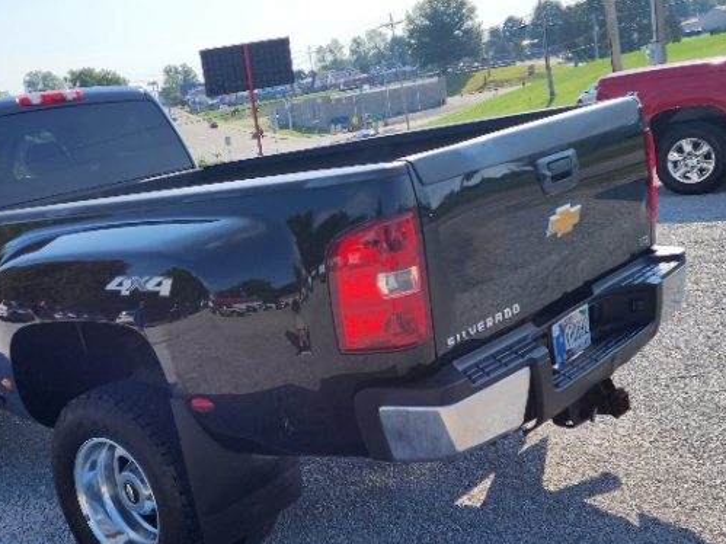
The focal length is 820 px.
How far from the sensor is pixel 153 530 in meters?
3.11

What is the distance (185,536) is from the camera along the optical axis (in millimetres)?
2834

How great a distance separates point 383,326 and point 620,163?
159 centimetres

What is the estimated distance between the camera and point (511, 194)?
9.25 feet

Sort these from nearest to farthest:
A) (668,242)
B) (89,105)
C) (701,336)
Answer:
(89,105), (701,336), (668,242)

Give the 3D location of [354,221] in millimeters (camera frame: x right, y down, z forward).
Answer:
(-31, -142, 2377)

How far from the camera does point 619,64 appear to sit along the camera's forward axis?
23.0m

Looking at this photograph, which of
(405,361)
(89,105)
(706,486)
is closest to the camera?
(405,361)

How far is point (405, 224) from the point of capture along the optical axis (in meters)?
2.40

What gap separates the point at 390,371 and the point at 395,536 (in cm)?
124

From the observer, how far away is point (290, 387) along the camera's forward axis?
2556mm

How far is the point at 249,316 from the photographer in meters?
2.52

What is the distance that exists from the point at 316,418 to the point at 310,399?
0.07 m

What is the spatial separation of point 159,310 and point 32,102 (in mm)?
2150

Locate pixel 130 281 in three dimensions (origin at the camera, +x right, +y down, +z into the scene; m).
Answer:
(-0.80, 0.03, 2.73)

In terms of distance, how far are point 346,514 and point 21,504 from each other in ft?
5.65

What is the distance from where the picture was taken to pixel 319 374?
2.51 meters

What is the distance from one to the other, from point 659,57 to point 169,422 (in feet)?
80.5

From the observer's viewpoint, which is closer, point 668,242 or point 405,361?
point 405,361

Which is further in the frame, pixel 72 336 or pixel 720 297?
pixel 720 297

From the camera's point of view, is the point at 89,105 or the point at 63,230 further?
the point at 89,105

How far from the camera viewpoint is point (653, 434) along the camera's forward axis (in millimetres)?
4175

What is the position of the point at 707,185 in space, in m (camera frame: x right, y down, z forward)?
(4.06, -1.03, 10.61)
